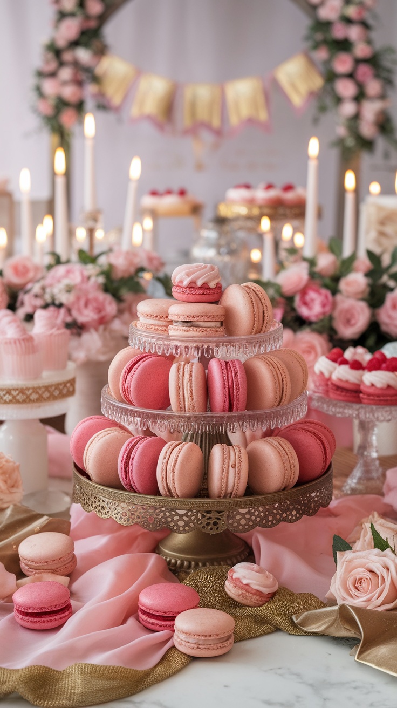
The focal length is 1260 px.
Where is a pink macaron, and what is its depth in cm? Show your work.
Pixel: (140, 464)
Edges: (138, 492), (143, 436)
Size in the image = sqrt((143 - 138)^2 + (492 - 436)^2) = 56 px
Physical size ≈ 4.6 cm
Depth = focal length * physical size / size in the image = 1260 * 4.6 / 56 = 103.5 cm
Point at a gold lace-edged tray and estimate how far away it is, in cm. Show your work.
Pixel: (202, 507)
Edges: (77, 503), (328, 505)
Size in the image = sqrt((328 - 77)^2 + (505 - 503)^2) = 251 px
Physical size ≈ 20.3 cm
Depth = focal length * physical size / size in the image = 1260 * 20.3 / 251 = 101.9 cm
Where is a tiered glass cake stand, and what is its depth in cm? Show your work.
Pixel: (207, 428)
Edges: (194, 569), (213, 339)
Size in the image = sqrt((213 - 194)^2 + (569 - 339)^2) = 231 px
Physical size ≈ 19.0 cm
Depth = focal length * physical size / size in the image = 1260 * 19.0 / 231 = 103.6 cm
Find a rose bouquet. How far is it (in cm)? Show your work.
Pixel: (93, 298)
Edges: (19, 315), (168, 278)
Size in the image = sqrt((168 - 19)^2 + (315 - 278)^2) = 154 px
Physical size ≈ 17.1 cm
Depth = focal length * physical size / size in the image = 1260 * 17.1 / 154 = 139.9 cm
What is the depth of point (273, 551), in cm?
108.2
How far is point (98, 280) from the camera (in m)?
1.404
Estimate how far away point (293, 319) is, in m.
1.487
